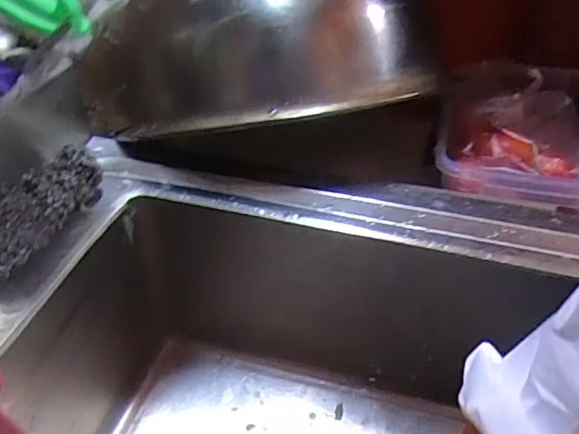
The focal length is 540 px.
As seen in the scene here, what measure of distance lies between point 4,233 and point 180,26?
27.3cm

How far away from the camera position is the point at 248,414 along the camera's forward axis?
2.139 feet

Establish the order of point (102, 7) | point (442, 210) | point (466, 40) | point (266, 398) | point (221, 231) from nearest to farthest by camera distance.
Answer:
point (102, 7) < point (442, 210) < point (221, 231) < point (266, 398) < point (466, 40)

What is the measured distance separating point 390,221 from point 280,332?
21.8cm

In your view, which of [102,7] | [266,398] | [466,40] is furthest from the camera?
[466,40]

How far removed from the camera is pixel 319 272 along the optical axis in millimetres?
578

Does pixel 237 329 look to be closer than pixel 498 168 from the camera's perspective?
No

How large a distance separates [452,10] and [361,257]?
24.49 inches

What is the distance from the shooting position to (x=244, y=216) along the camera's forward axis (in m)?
0.552

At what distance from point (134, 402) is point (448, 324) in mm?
373

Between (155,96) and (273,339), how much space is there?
0.322 metres

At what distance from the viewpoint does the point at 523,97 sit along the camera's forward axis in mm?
660

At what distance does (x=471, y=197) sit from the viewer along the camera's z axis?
21.48 inches

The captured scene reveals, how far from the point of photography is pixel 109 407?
24.57 inches

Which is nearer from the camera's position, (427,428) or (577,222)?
(577,222)

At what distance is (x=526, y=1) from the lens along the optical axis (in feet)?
3.373

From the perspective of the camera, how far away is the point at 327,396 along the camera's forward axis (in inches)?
26.18

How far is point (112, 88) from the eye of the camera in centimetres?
76.4

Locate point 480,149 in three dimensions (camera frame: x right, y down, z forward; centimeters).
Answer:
(22.1, -7.8, 62.9)

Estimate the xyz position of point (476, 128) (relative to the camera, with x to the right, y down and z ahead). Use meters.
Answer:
(0.220, -0.105, 0.640)

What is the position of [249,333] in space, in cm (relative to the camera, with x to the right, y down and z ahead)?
(-5.0, 14.6, 68.1)

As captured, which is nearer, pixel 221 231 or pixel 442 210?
pixel 442 210

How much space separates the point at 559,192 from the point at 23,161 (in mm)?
535
